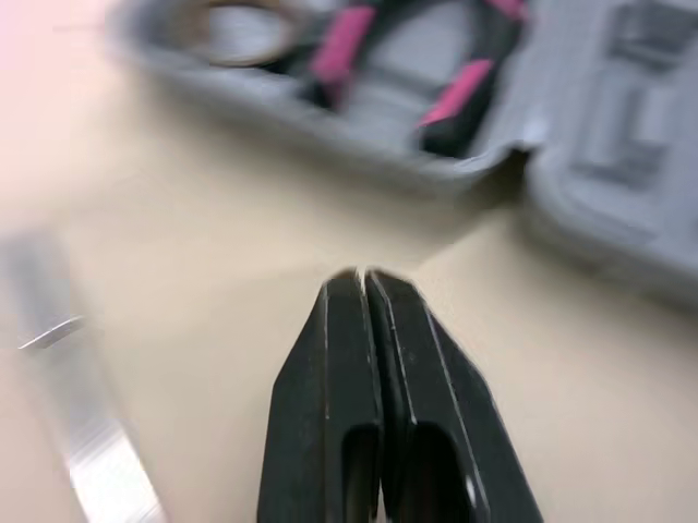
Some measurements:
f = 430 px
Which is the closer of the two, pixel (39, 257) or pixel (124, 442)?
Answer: pixel (124, 442)
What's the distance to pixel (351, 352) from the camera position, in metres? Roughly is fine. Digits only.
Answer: 0.06
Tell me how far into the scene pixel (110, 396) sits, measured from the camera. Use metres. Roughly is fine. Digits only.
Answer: 0.11
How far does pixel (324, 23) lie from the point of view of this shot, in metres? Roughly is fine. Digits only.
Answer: 0.15
